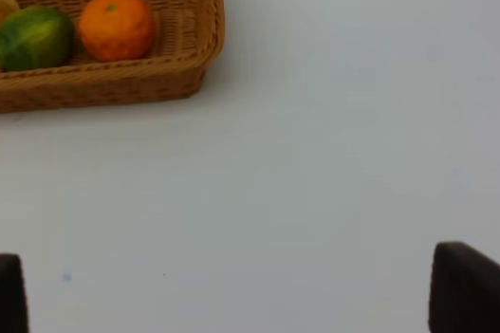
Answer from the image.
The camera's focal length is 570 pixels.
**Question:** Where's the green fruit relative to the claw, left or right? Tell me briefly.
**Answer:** The answer is left.

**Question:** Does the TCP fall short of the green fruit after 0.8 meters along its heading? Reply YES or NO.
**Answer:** NO.

